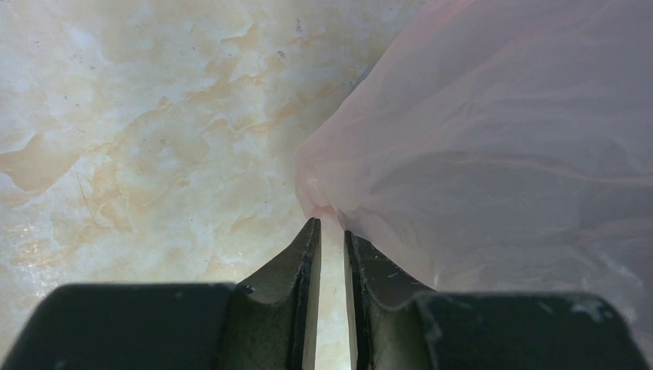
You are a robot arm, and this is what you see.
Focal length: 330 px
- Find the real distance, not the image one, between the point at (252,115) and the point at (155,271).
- 4.8 inches
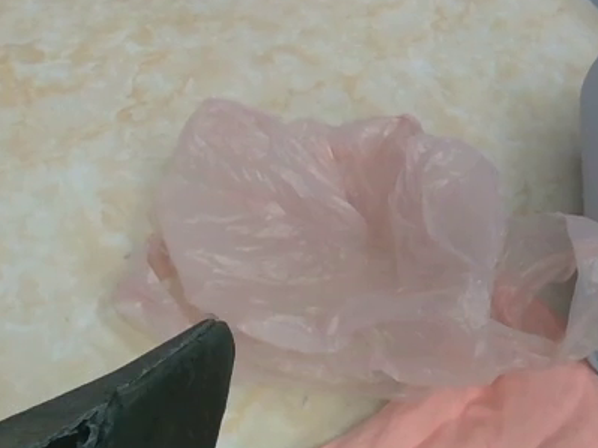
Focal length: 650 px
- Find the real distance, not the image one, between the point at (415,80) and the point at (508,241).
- 10.8 inches
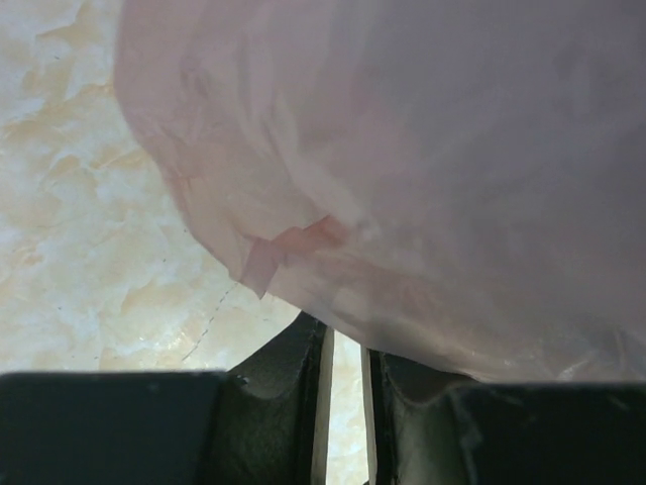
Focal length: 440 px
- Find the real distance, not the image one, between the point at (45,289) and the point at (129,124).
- 3.4 inches
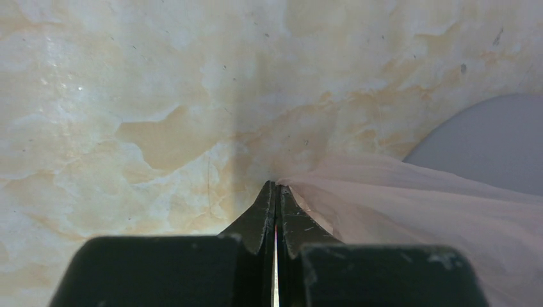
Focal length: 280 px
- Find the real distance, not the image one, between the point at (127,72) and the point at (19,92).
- 1.6 inches
